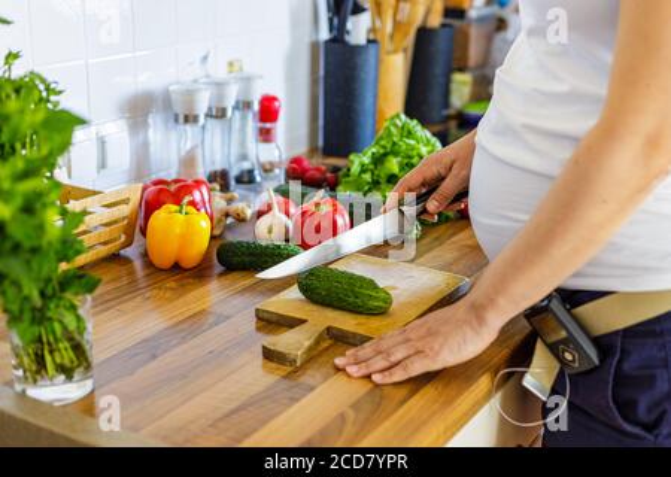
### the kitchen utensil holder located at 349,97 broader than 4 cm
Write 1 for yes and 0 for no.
1

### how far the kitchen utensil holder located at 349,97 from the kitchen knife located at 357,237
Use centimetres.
Around 73.5 cm.

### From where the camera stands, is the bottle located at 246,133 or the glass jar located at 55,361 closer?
The glass jar is closer to the camera.

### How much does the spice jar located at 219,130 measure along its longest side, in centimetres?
Estimated 17.7 cm.

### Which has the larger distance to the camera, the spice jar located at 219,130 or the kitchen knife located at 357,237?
The more distant is the spice jar.

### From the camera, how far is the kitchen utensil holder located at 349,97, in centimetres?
That's 257.3 cm.

